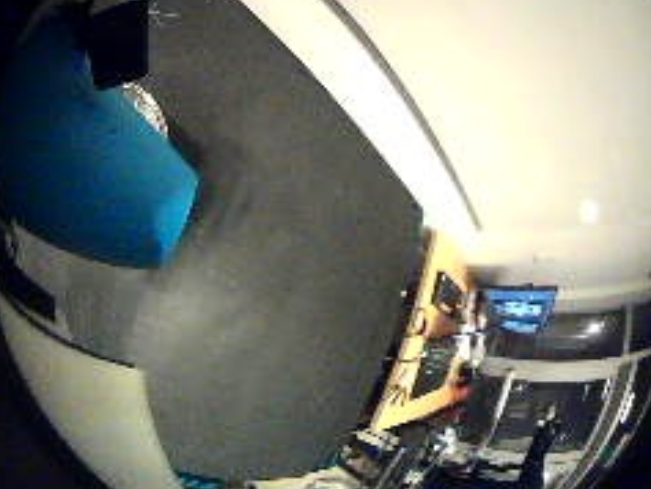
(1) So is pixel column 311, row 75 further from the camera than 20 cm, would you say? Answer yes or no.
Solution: yes
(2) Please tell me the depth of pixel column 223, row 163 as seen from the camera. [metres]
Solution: Approximately 0.310 m.
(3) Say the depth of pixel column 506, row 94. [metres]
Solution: I'd estimate 0.243 m.
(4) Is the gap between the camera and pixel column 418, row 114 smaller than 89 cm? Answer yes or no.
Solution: yes
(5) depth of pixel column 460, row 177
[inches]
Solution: Looks like 20.0 in.
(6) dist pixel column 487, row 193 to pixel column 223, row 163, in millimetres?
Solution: That's roughly 685 mm.
